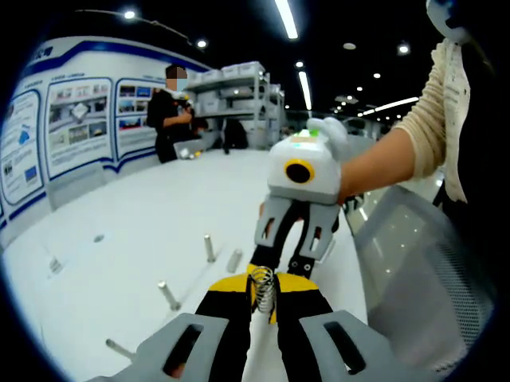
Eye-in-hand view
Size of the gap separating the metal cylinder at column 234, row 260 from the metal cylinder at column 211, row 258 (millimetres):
26
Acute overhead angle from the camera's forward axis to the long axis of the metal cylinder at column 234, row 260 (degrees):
16
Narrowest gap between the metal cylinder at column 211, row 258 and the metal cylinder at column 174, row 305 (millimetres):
104
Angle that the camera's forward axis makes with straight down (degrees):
69
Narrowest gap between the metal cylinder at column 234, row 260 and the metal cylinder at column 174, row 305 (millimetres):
102
